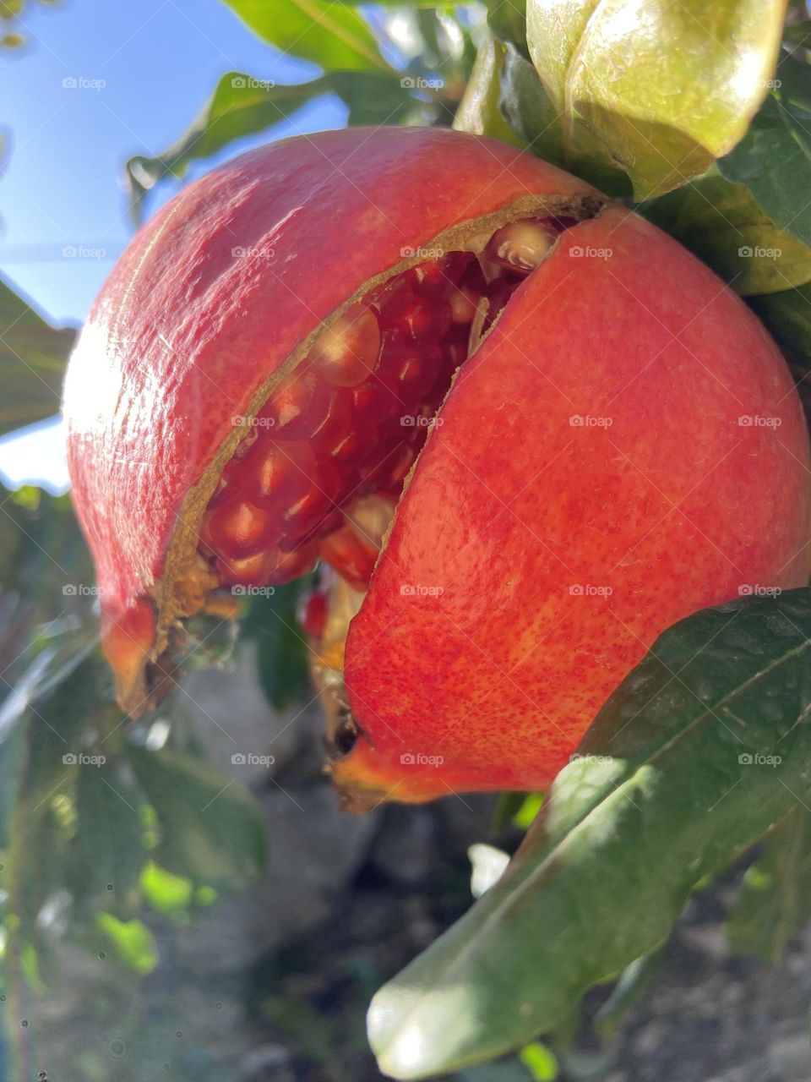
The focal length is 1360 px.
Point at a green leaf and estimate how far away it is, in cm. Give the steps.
Pixel: (263, 112)
Endpoints: (127, 162), (397, 76)
Size in pixels = √((397 − 127)² + (162 − 76)²) = 283 px
Actual size ≈ 4.0 cm
Depth = focal length × actual size ÷ size in pixels = 1360 × 4.0 ÷ 283 = 19.2 cm
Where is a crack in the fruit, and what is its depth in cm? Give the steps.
Pixel: (454, 242)
Endpoints: (143, 674), (588, 193)
Size in pixels = √((588 − 143)² + (674 − 193)²) = 655 px
Actual size ≈ 6.2 cm
Depth = focal length × actual size ÷ size in pixels = 1360 × 6.2 ÷ 655 = 12.9 cm
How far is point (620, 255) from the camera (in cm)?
12.8
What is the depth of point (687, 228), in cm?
14.2
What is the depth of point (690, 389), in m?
0.124
